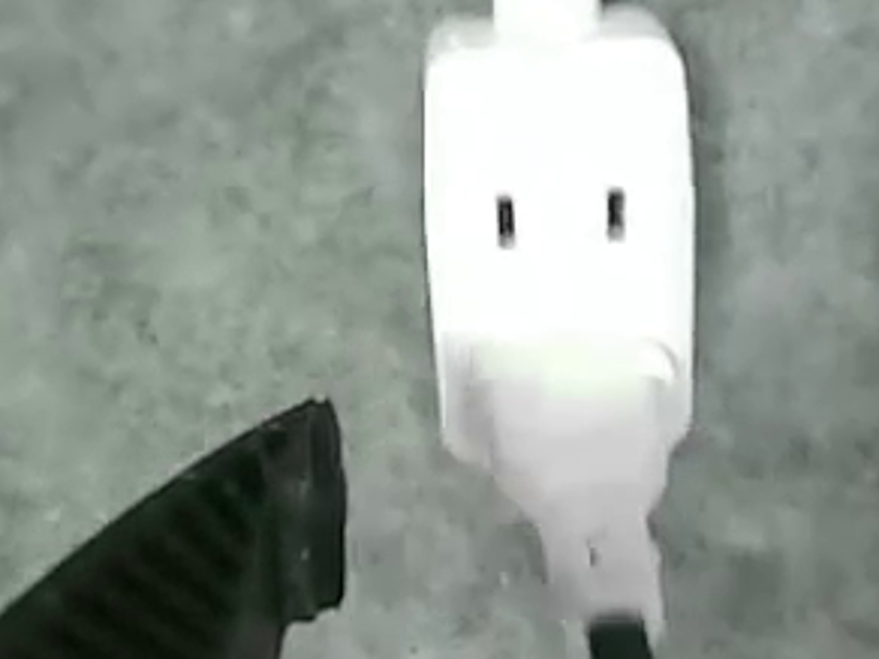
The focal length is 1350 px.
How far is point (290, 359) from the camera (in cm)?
17.5
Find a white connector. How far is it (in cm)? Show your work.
Location: (555, 97)
Edges: (431, 291), (690, 291)
Apparent size = 690 − 431 = 259 px
True size ≈ 2.9 cm
Depth = focal length × true size / apparent size = 1350 × 2.9 / 259 = 15.1 cm
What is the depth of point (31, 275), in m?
0.169
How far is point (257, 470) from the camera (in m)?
0.118
